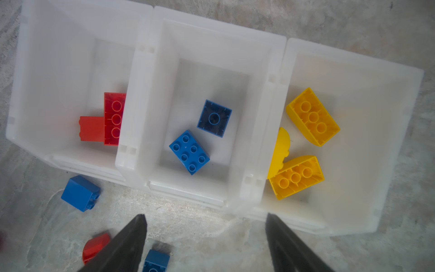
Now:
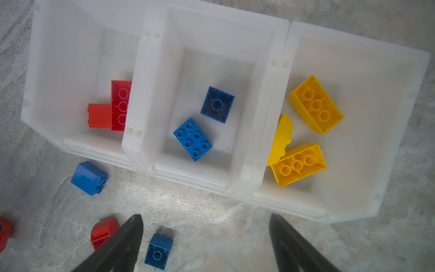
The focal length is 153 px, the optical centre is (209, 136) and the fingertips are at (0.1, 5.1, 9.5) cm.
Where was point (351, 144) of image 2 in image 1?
[348, 157]
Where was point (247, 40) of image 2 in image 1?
[244, 54]
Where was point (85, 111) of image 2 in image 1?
[76, 124]
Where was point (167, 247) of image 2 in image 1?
[163, 264]
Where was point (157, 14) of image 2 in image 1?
[152, 29]
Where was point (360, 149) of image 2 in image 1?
[358, 163]
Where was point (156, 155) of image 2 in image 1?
[151, 169]
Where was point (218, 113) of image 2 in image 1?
[215, 127]
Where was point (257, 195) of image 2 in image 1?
[256, 209]
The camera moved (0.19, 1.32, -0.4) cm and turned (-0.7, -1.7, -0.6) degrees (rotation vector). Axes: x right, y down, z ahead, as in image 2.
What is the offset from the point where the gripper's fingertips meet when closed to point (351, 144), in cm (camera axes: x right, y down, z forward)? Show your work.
Match in image 1: (348, 157)
Lens distortion: small
Corrected for the turn = (348, 157) rotated by (0.7, 1.7, 0.6) degrees = (356, 157)
Shift in y = 157 − 144 = 13 px
Pixels from centre = 157 − 136 = 21 px
Depth = (focal length × move down − pixels from centre × move ahead) ÷ shift = (153 × 1.32 − 21 × (-0.4)) ÷ 13 = (201.96 − (-8.4)) ÷ 13 = 210.36 ÷ 13 = 16.2 cm
Right of the camera ≈ 15.2 cm
Down from the camera ≈ 0.9 cm
Offset = (right, down, depth) − fingertips = (15.2, 0.9, 16.2) − (0.1, 5.1, 9.5) = (15.1, -4.2, 6.7) cm
If I closed now, would that point be between the fingertips? no
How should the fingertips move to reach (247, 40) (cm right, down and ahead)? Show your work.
Match in image 1: (244, 54)
Lens distortion: small
Corrected for the turn = (244, 54) rotated by (0.7, 1.7, 0.6) degrees = (250, 51)
Shift in y = 51 − 40 = 11 px
Pixels from centre = 51 − 136 = -85 px
Depth = (focal length × move down − pixels from centre × move ahead) ÷ shift = (153 × 1.32 − (-85) × (-0.4)) ÷ 11 = (201.96 − 34) ÷ 11 = 167.96 ÷ 11 = 15.3 cm
Right of the camera ≈ 3.8 cm
Down from the camera ≈ -8.9 cm
Offset = (right, down, depth) − fingertips = (3.8, -8.9, 15.3) − (0.1, 5.1, 9.5) = (3.7, -14.0, 5.8) cm
If I closed now, would that point be between the fingertips? no
